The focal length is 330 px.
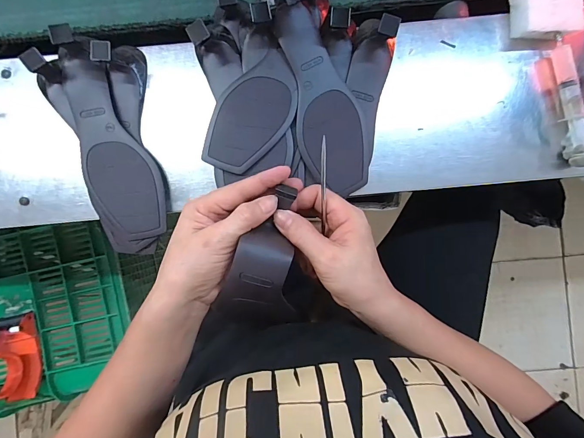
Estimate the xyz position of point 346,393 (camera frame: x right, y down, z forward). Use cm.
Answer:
(3.7, 11.6, 22.2)

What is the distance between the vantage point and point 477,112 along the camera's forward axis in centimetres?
37.8

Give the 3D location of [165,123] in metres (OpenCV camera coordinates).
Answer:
(-0.161, -0.123, 0.420)

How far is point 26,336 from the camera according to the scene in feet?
2.055

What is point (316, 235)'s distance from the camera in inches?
10.88

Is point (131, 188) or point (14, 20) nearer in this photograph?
point (131, 188)

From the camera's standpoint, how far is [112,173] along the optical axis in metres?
0.375

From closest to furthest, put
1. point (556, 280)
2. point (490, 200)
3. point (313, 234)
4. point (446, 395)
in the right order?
point (446, 395) < point (313, 234) < point (490, 200) < point (556, 280)

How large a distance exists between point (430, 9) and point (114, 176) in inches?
17.20

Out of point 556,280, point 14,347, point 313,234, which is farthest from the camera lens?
point 556,280

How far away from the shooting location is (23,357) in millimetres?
607

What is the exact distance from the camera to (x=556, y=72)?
1.199 ft

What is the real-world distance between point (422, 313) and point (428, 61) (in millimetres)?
287

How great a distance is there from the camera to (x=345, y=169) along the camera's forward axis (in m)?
0.374

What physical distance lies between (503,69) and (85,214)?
1.688 feet

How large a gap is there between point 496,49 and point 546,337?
1.244 metres

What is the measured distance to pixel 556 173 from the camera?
388 mm

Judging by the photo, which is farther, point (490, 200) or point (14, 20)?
point (490, 200)

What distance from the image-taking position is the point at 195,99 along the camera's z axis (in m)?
0.443

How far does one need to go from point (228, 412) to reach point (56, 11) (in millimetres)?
505

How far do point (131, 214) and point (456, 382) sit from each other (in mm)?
354

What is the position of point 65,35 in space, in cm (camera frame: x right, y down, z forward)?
(-22.4, -18.3, 32.7)

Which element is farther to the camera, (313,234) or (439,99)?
(439,99)
